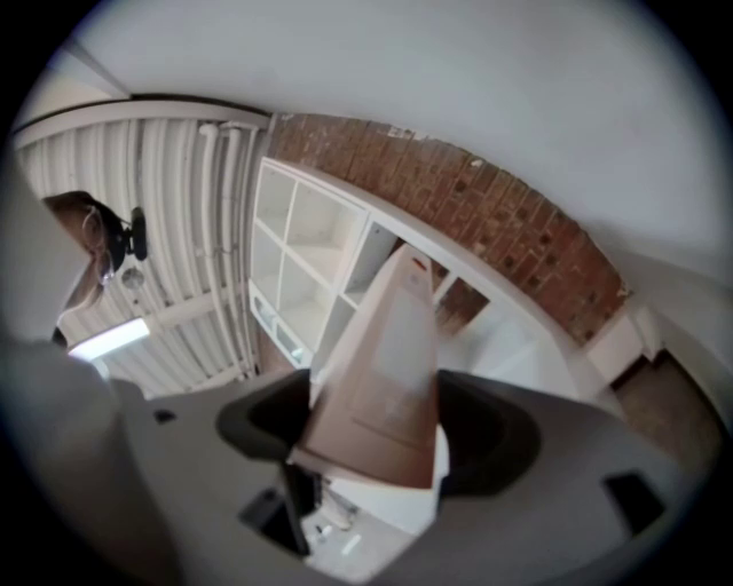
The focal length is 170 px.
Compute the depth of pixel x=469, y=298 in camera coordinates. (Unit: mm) approximately 623 mm
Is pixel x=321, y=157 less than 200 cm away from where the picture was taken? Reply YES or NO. YES
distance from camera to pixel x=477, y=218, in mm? approximately 526 mm
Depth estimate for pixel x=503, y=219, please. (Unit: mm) approximately 479 mm
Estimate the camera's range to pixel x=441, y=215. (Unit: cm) approximately 59.0 cm
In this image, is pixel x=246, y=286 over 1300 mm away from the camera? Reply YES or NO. YES
